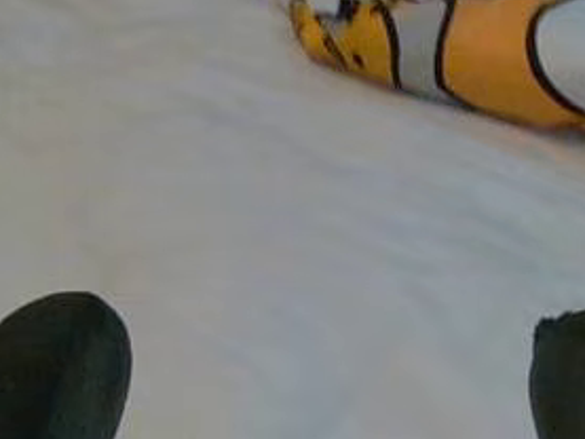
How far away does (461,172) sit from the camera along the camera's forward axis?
493 mm

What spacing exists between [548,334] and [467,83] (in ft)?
1.441

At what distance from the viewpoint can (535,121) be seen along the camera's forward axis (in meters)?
0.517

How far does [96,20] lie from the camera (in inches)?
26.49

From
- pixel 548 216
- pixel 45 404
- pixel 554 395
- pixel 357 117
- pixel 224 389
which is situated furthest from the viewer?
pixel 357 117

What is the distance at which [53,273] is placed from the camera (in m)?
0.438

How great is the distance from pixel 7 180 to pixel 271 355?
0.700ft

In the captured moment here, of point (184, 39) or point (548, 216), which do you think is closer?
point (548, 216)

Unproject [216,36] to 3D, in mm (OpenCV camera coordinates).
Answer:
(-56, -131, 640)

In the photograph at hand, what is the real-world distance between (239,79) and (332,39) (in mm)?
67

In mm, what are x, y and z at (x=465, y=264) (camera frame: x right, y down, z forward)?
(86, 24, 434)

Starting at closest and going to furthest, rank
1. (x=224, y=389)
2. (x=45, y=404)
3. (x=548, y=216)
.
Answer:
(x=45, y=404)
(x=224, y=389)
(x=548, y=216)

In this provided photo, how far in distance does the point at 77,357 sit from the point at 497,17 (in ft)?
1.578

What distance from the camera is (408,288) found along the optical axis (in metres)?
0.422

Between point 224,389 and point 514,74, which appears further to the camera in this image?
point 514,74

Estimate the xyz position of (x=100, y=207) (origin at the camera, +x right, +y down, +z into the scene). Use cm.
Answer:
(-10.8, -0.5, 48.1)

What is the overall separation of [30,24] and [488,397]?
474mm

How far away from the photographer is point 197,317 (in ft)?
1.344

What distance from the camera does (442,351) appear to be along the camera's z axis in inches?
15.32

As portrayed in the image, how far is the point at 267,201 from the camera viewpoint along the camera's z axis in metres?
0.480

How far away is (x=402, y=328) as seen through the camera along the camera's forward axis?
0.402 m

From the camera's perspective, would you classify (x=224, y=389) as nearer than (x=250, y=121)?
Yes

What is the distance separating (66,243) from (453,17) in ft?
0.884
